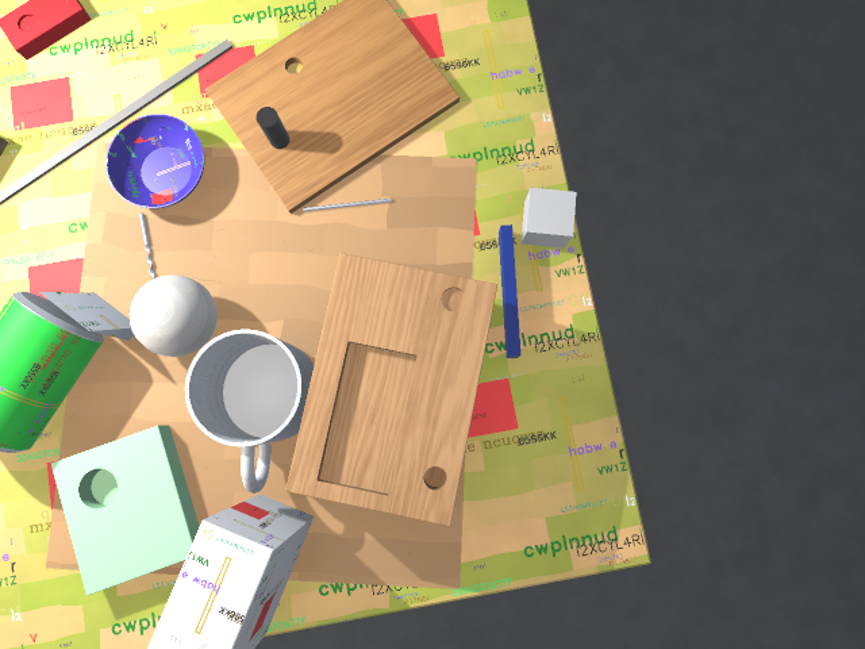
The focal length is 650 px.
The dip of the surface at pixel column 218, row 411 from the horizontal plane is 90°.
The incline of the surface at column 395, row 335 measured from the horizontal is 0°.
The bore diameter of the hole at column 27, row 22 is 0.018 m.
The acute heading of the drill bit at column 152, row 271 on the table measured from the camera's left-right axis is 76°.
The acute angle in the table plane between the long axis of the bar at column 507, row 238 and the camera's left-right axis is 87°.
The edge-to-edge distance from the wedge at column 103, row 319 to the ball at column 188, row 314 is 0.015 m.
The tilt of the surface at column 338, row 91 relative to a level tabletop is 0°.
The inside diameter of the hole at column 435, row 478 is 0.017 m.
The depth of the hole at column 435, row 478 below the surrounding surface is 0.020 m.
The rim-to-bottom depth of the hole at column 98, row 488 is 0.020 m.
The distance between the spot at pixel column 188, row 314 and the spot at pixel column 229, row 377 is 0.074 m.
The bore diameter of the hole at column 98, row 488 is 0.032 m.
